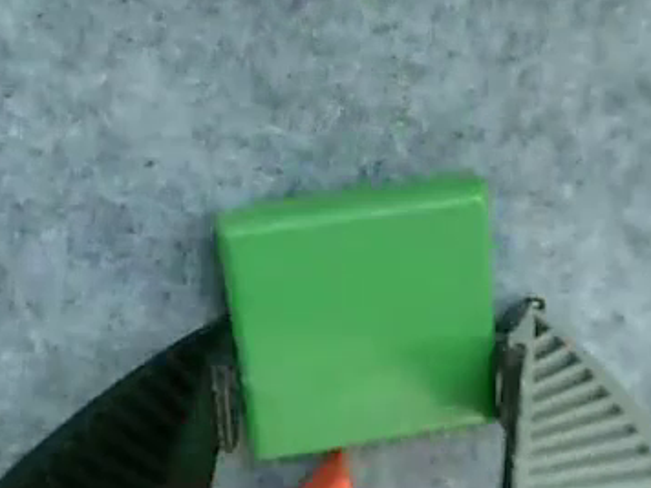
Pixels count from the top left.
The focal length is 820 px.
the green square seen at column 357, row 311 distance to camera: 110mm
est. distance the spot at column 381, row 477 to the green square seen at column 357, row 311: 32mm
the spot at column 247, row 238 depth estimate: 105mm
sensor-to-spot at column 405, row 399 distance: 116mm
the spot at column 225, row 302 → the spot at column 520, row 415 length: 43mm
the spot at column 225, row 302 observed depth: 117mm
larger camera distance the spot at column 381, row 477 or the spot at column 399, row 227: The spot at column 381, row 477
